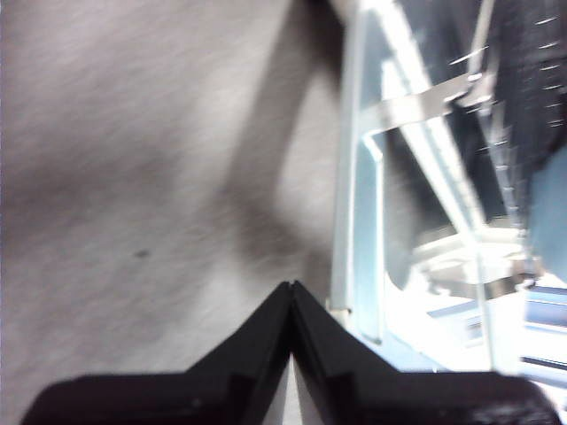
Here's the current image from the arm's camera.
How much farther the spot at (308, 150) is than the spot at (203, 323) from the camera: 59 millimeters.
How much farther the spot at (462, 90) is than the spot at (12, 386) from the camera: 99 millimeters.
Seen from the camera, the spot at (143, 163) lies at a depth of 143 millimeters.
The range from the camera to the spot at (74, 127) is 124 millimeters.
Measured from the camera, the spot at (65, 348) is 123 millimeters away.
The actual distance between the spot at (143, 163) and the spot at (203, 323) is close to 69 millimeters.
